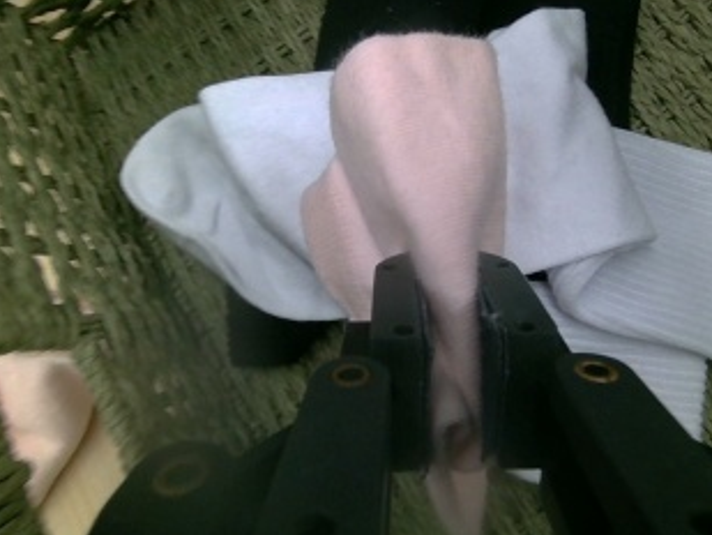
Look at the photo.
How far does the camera sit from the pink sock @ (418, 139)? Reply in plain English. Answer: 10.7 cm or so.
Need to know if pixel (687, 109) is further from the camera than pixel (413, 411). True or false? Answer: True
Find the distance between pixel (480, 291) and the camera. Reply in plain English. Answer: The camera is 9.2 cm from pixel (480, 291).
Check whether the distance from the camera to pixel (104, 300) is below 10 cm. True or false? Answer: False
Say the depth of pixel (512, 252). Reply in plain English. Answer: Somewhere near 15.2 cm.
Check whether the distance from the camera to pixel (630, 190) exceeds 20 cm. True or false? Answer: False
Quick one: depth of pixel (538, 211)? Reply in plain English. Answer: 15.1 cm from the camera.
